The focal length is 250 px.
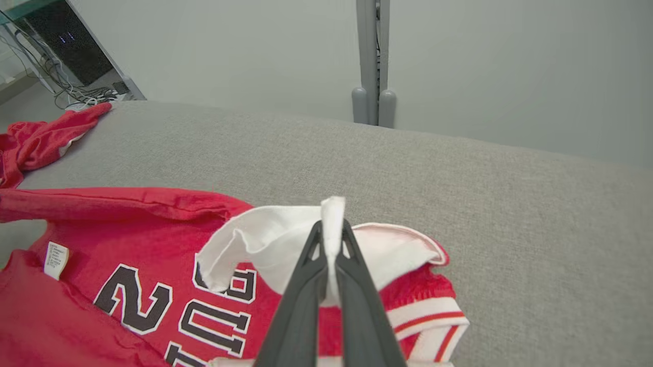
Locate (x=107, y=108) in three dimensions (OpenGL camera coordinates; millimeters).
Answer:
(-443, 193, -495)

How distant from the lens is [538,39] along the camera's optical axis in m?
0.417

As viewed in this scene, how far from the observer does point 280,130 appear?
357 mm

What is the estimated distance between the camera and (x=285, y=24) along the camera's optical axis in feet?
1.920

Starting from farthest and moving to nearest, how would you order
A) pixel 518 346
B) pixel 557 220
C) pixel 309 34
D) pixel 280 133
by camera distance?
pixel 309 34 > pixel 280 133 > pixel 557 220 > pixel 518 346

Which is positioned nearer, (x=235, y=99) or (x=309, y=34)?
(x=309, y=34)

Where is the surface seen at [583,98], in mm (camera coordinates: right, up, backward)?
(485, 198, -449)

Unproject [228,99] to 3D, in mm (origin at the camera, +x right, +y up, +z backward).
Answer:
(-339, 360, -864)

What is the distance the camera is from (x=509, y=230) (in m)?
0.208

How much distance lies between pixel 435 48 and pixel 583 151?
0.389m

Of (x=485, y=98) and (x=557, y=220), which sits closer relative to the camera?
(x=557, y=220)

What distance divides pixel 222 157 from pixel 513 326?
339 millimetres

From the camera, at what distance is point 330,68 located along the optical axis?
623mm

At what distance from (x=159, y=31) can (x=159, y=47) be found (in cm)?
6.6

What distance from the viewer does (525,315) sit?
6.51 inches

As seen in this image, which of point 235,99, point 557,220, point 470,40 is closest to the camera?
point 557,220

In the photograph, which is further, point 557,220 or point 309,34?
point 309,34

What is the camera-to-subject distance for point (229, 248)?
0.395ft

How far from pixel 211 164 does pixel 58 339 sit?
0.710 feet

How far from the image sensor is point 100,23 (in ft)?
2.711

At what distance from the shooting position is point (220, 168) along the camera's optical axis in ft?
1.017

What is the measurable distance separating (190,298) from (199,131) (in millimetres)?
278

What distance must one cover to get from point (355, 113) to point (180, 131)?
0.445 meters
